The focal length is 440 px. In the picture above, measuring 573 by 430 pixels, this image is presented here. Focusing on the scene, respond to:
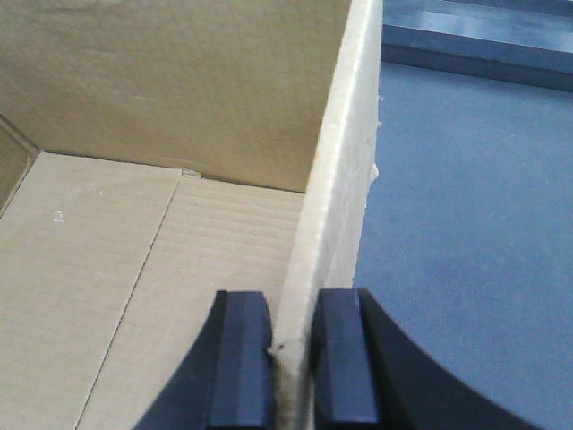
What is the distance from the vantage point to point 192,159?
1.093ft

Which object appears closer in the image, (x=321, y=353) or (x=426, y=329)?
(x=321, y=353)

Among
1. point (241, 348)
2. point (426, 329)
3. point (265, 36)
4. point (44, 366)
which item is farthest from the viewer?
point (426, 329)

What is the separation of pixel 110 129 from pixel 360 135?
23.6cm

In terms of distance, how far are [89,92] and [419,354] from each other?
287mm

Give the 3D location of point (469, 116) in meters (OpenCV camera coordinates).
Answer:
(0.303, -0.139, 0.742)

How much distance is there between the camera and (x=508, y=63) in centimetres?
75.6

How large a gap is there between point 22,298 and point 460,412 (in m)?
0.342

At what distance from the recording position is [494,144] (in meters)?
0.700

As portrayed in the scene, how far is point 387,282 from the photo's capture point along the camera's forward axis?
1.764ft

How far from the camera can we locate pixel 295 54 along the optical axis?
228 millimetres

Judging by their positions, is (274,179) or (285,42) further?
(274,179)

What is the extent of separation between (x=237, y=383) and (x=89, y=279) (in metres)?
0.282

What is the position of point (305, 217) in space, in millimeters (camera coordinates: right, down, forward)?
(5, 4, 105)

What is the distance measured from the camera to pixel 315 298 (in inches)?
3.95

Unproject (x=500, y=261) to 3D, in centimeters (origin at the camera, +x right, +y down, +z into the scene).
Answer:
(27.1, 7.8, 56.6)

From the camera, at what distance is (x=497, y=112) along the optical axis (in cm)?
74.4

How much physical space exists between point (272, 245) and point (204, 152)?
8.6cm

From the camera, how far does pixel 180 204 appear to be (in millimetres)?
354

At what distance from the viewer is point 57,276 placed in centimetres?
33.0

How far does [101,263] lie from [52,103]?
0.398ft

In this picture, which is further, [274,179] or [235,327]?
[274,179]

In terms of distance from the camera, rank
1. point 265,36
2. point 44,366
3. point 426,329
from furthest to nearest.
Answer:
1. point 426,329
2. point 44,366
3. point 265,36
